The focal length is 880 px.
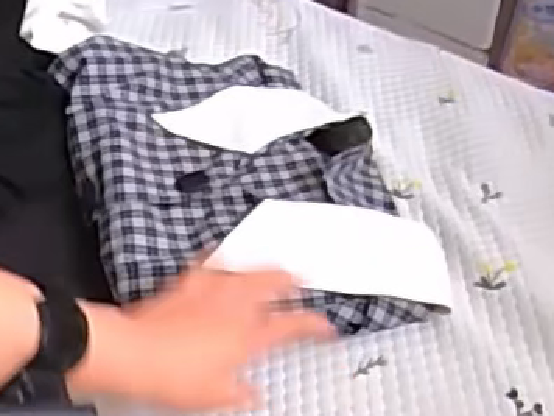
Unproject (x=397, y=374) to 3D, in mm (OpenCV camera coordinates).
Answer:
(94, 130, 691)

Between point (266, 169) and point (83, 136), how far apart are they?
0.17 metres

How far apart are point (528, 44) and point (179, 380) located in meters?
1.50

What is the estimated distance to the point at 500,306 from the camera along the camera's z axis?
2.456 ft

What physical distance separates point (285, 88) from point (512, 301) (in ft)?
1.06

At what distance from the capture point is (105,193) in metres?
0.73

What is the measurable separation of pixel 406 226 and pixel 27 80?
365 mm

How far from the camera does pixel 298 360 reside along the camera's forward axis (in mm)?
686

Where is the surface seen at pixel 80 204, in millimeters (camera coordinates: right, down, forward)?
(-176, -3, 780)

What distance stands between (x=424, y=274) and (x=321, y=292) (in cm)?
8.8

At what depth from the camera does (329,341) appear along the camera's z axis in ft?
2.30

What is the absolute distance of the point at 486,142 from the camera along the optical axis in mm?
930

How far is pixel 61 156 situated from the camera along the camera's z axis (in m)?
0.78

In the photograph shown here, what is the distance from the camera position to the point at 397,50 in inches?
42.98

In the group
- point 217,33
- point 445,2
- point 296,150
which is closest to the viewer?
point 296,150

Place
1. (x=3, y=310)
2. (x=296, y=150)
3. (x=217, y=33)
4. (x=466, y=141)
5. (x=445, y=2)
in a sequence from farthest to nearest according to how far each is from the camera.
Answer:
(x=445, y=2)
(x=217, y=33)
(x=466, y=141)
(x=296, y=150)
(x=3, y=310)

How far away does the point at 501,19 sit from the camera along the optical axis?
1.86 metres

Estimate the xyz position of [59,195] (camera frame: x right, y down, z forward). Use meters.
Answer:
(-0.188, -0.011, 0.757)

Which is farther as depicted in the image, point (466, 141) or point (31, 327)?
point (466, 141)

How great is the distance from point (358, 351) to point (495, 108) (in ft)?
1.34

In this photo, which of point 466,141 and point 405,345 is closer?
point 405,345

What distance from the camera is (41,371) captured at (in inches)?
18.52

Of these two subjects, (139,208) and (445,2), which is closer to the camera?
(139,208)
